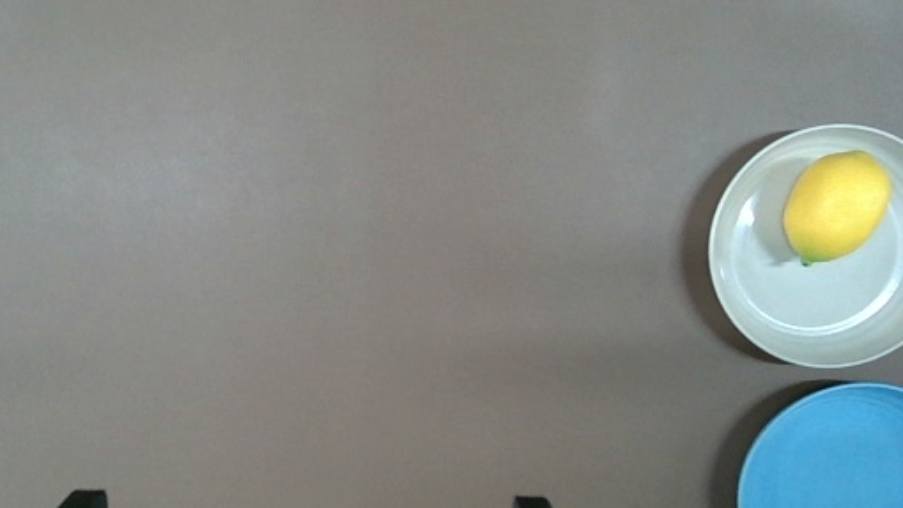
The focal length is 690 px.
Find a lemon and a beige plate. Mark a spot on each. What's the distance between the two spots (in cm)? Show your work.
Lemon: at (836, 206), depth ≈ 51.1 cm
Beige plate: at (774, 289), depth ≈ 56.8 cm
Offset in the image plane ≈ 6.5 cm
Depth offset = 56.8 − 51.1 = 5.7 cm
Total distance = √(offset in the image plane² + depth offset²) = √(6.5² + 5.7²) = 8.6 cm
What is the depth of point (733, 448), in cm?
59.0
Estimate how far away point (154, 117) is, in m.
0.593
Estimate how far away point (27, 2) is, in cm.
59.0
